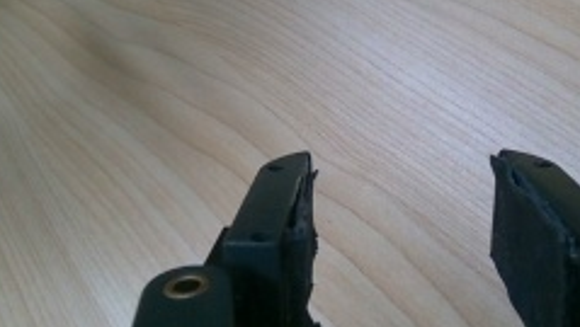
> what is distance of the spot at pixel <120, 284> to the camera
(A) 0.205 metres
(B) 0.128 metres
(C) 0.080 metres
(A) 0.205 metres
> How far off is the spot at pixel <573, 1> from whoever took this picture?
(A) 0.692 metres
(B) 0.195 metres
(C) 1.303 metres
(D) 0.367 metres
(B) 0.195 metres
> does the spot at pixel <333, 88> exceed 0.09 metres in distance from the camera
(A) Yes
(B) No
(A) Yes
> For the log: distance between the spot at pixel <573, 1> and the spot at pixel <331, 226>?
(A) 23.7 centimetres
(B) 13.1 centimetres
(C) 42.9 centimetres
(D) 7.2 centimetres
(B) 13.1 centimetres
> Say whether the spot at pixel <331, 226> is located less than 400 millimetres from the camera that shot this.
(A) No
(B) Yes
(B) Yes
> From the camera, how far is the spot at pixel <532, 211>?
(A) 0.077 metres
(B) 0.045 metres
(A) 0.077 metres
